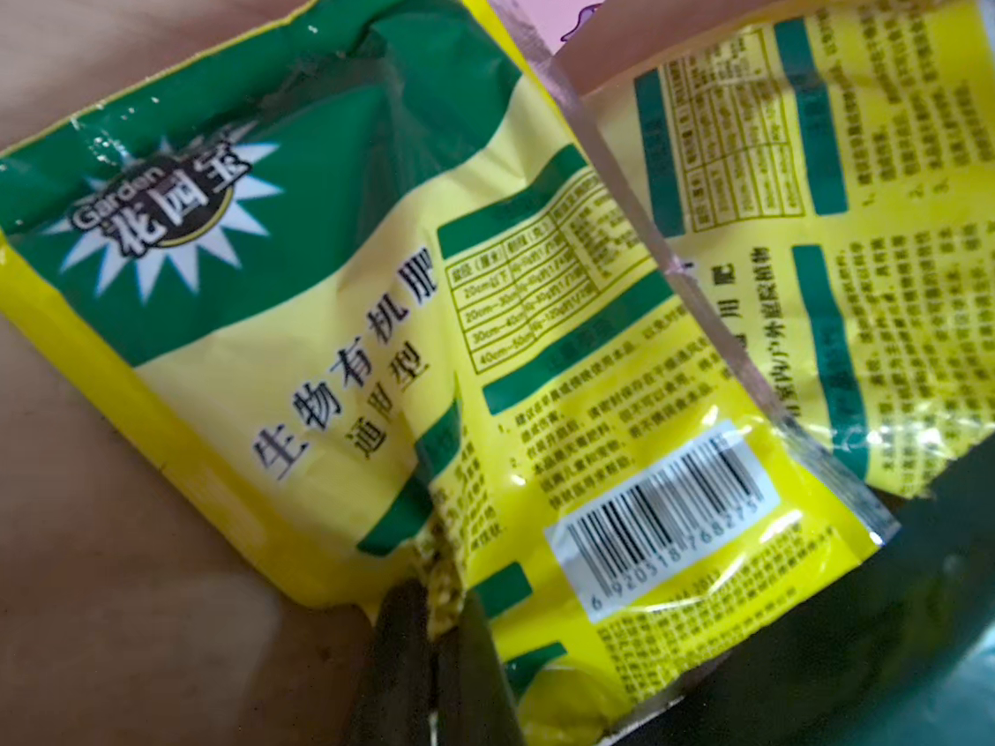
- is the yellow-and-green plastic fertilizer bag near column 324, row 259 thinner than 10cm across
- Yes
- Length of the yellow-and-green plastic fertilizer bag near column 324, row 259 (longest side)?
- 12.0cm
- Give an estimate of the distance between the barcode near column 677, row 512 and the yellow-and-green plastic fertilizer bag near column 324, row 259.
- 6.5cm
- How much does the barcode near column 677, row 512 measure along its longest side?
- 3.4cm
